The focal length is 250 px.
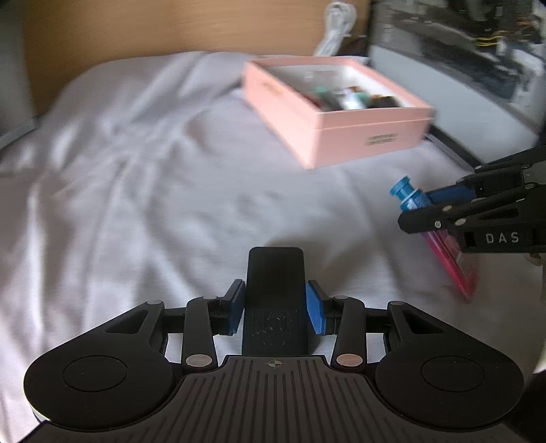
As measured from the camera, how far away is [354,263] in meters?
0.19

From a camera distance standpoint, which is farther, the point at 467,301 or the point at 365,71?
the point at 365,71

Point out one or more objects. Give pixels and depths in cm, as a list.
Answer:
- tube (413, 196): 17.3 cm
- wrinkled white sheet (153, 170): 25.0 cm
- wooden headboard (170, 27): 29.3 cm
- flat black case (275, 292): 14.2 cm
- pink box (341, 136): 24.6 cm

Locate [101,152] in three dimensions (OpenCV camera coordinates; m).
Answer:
(-0.243, -0.104, 0.290)

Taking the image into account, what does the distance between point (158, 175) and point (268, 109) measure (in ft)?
0.54

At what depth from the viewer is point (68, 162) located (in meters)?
0.27

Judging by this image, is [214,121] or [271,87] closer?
[271,87]

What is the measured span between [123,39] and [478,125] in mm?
543

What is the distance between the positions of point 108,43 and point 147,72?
0.358 feet

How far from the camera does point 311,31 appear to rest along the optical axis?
1.261 feet

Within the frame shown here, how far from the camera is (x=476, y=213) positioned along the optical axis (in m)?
0.11

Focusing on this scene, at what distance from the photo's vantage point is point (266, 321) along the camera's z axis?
13.2 centimetres

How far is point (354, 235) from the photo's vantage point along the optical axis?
20.7 cm

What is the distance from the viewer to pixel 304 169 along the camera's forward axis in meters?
0.27

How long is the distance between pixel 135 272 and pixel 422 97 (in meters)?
0.44

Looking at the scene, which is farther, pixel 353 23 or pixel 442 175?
pixel 353 23

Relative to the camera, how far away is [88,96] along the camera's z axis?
25.2 cm

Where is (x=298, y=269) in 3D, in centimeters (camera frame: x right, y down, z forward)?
(1.4, 2.7, 15.2)
